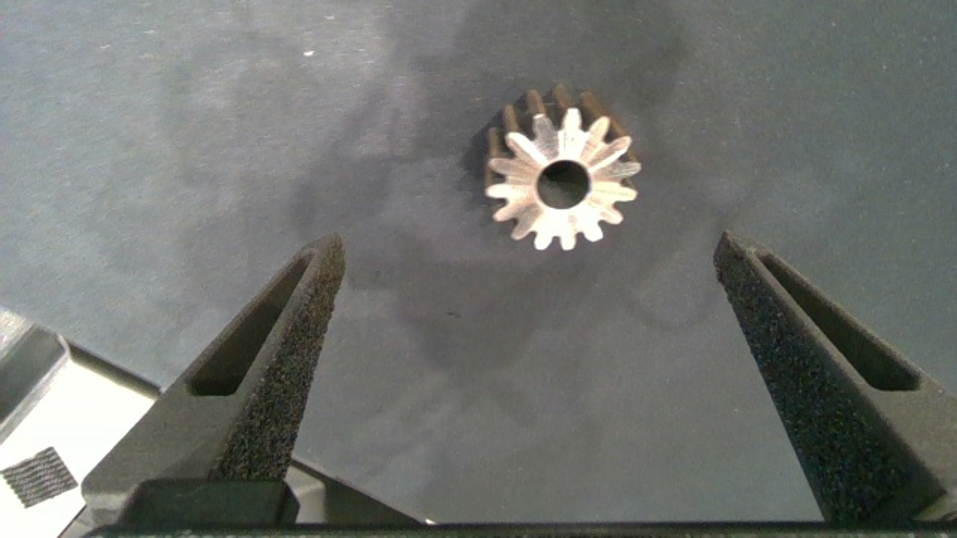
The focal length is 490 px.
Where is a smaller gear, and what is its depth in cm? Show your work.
Pixel: (565, 171)
Opposite edges: (499, 220), (611, 121)
Size in the image = √((611 − 499)² + (220 − 121)²) = 149 px
Physical size ≈ 4.1 cm
Depth = focal length × physical size / size in the image = 490 × 4.1 / 149 = 13.5 cm
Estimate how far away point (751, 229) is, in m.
0.174
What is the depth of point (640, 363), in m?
0.212
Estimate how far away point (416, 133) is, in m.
0.152
